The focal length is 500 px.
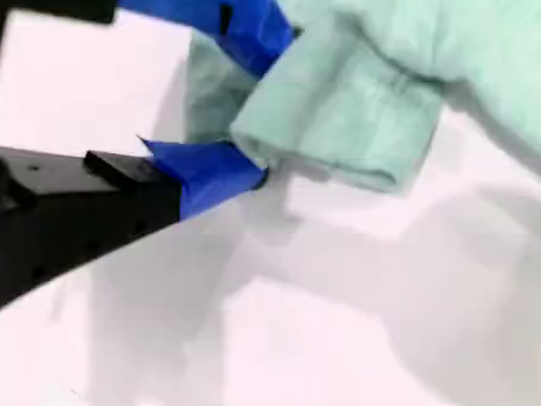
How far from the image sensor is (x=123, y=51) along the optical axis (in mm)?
132

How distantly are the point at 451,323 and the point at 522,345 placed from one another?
0.012m

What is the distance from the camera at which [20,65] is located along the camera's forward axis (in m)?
0.161

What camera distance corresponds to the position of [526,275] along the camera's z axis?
83 mm

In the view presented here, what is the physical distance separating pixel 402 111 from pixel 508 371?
52 millimetres

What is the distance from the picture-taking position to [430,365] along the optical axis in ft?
0.311

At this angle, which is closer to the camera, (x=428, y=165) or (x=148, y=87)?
(x=428, y=165)

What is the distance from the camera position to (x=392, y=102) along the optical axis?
0.086m

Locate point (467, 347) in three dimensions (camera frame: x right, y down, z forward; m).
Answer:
(0.035, 0.028, 0.090)

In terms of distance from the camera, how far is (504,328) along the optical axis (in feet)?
0.282

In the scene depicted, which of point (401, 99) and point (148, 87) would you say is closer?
point (401, 99)

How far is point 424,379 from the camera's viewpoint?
0.314ft

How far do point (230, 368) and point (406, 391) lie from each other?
0.150ft

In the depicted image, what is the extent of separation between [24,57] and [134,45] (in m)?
0.049

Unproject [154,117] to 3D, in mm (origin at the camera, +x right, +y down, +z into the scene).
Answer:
(-29, -24, 130)

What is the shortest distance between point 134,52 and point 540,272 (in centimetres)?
10.7

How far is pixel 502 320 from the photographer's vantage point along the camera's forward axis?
8.6cm

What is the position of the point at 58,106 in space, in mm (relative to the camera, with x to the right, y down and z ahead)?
(-60, -31, 153)

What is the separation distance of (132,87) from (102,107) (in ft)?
0.046

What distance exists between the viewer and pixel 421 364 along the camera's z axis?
0.096 m
